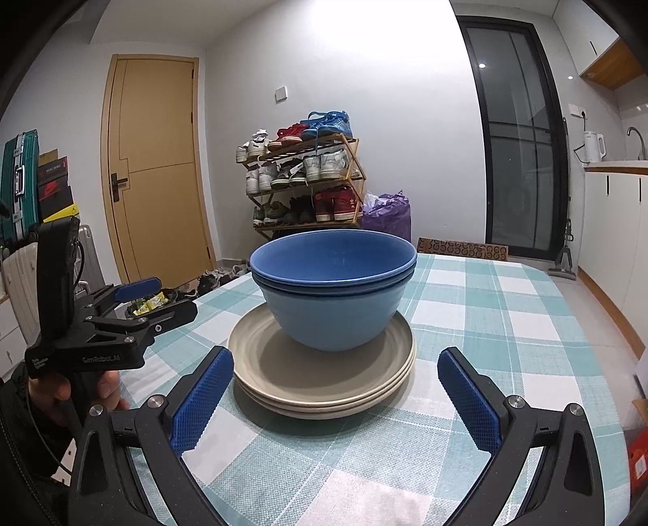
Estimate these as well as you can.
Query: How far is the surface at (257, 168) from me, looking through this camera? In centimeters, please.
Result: Estimated at 131.5 centimeters.
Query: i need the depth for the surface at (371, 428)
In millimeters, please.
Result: The camera is 182 millimeters from the surface at (371, 428).
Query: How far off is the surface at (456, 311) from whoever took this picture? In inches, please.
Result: Estimated at 13.5 inches.
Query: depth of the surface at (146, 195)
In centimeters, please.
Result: The depth is 144.5 centimeters.
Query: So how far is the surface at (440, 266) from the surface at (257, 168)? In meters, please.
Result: That's roughly 1.228 meters.
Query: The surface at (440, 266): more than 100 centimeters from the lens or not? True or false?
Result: False
